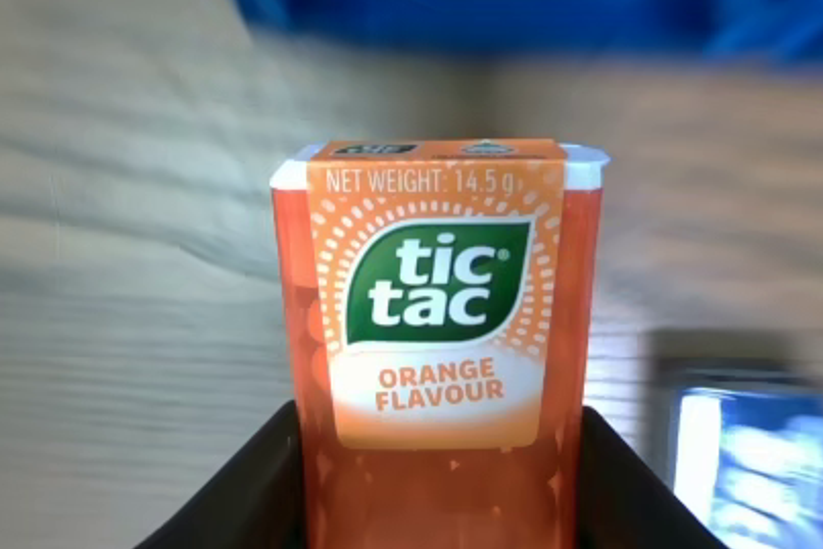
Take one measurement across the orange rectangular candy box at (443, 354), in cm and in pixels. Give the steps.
Actual size ~ 3.1 cm
Edges: (291, 354), (585, 354)
Size in the image = 585 - 291 = 294 px
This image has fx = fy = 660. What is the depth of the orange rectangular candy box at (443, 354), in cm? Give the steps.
Distance = focal length * actual size / size in the image = 660 * 3.1 / 294 = 7.0 cm
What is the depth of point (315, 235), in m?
0.07
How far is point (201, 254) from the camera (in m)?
0.17
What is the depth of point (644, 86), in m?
0.17
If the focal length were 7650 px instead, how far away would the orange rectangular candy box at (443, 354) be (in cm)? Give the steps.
Distance = focal length * actual size / size in the image = 7650 * 3.1 / 294 = 80.7 cm
